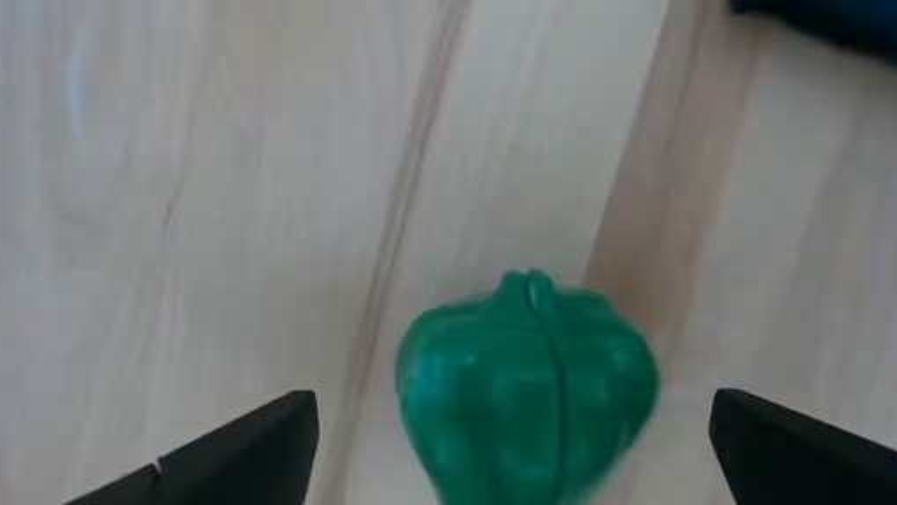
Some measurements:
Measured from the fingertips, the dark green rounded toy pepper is 0.2 centimetres away.
